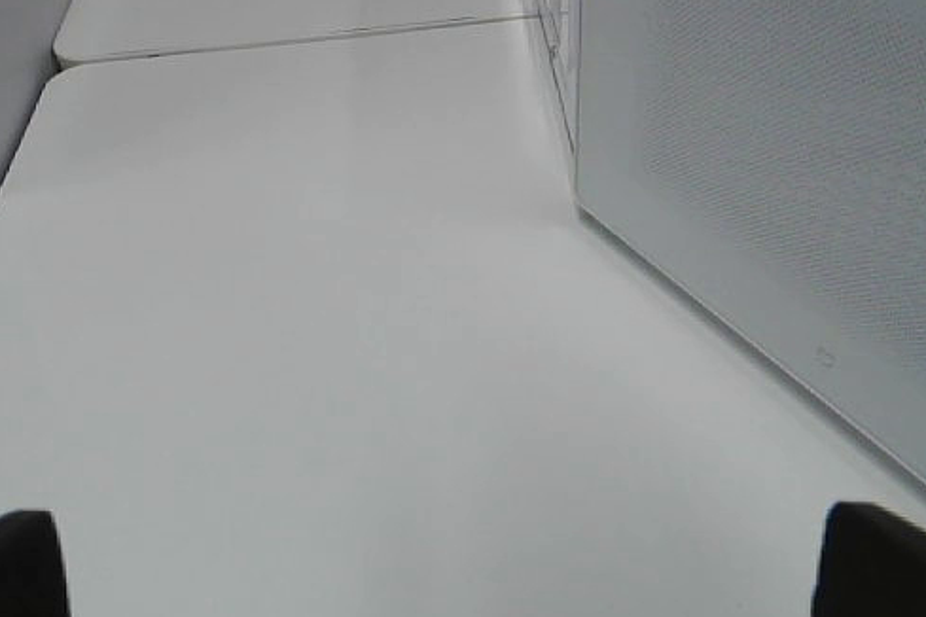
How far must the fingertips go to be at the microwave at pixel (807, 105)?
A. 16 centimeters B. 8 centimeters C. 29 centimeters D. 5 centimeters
C. 29 centimeters
